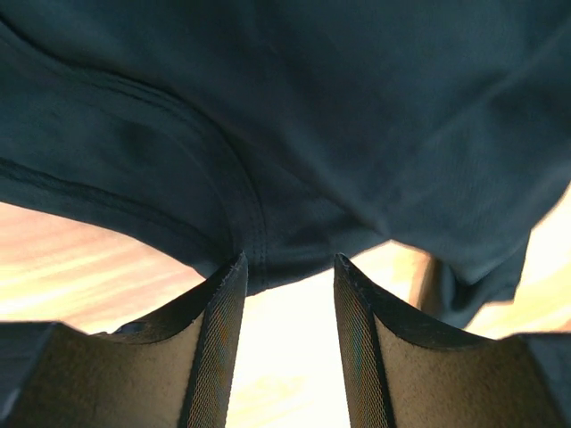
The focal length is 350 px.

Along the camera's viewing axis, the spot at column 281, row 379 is 21 centimeters out.
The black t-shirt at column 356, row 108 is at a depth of 13 centimeters.
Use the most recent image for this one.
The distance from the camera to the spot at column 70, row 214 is 11 centimeters.
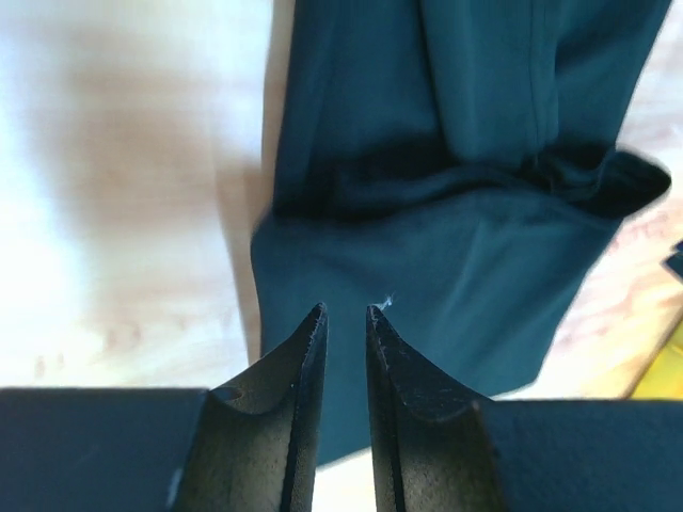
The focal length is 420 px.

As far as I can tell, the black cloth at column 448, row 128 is 18 centimeters from the camera.
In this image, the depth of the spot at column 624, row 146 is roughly 27 centimeters.
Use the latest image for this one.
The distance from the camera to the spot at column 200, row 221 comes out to 16 centimeters.
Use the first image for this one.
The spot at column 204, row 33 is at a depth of 10 centimeters.
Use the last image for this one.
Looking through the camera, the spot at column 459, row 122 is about 18 centimeters away.
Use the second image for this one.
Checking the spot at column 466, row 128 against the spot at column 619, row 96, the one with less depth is the spot at column 466, row 128.
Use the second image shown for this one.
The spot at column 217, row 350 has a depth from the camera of 20 centimeters.
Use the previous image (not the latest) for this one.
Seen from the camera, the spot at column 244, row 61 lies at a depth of 11 centimeters.
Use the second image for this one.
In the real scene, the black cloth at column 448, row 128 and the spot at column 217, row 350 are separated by 15 centimeters, point to point.
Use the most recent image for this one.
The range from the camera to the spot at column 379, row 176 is 17 centimeters.
